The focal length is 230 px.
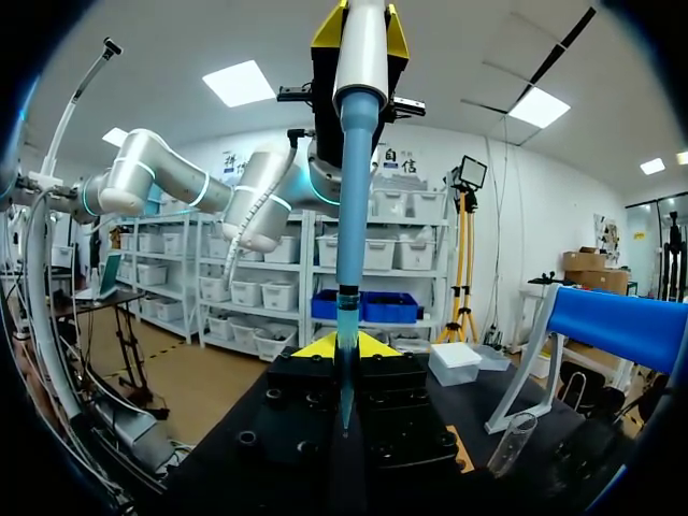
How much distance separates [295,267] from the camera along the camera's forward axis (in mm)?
1838

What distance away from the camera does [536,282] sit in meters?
1.709

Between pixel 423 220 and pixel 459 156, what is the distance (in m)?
1.247

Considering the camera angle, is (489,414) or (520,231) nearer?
(489,414)

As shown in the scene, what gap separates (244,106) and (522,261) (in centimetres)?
376.8

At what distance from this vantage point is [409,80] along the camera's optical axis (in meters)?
1.592

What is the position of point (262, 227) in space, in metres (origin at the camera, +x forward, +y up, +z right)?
(0.320, 0.035, -0.128)

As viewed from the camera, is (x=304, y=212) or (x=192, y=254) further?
(x=192, y=254)

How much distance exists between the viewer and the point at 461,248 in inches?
62.31

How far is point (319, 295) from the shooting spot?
2046 mm

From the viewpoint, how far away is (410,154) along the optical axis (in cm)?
232.9

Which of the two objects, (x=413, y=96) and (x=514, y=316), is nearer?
(x=413, y=96)

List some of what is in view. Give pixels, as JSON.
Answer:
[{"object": "test tube", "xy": [346, 323]}]

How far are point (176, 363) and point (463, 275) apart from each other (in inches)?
113.50

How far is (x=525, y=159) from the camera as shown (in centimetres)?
222.8

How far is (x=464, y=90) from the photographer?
1557 millimetres

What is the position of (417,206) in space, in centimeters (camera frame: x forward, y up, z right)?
(179.7, 36.5, 57.0)

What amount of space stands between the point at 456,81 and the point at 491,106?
559mm
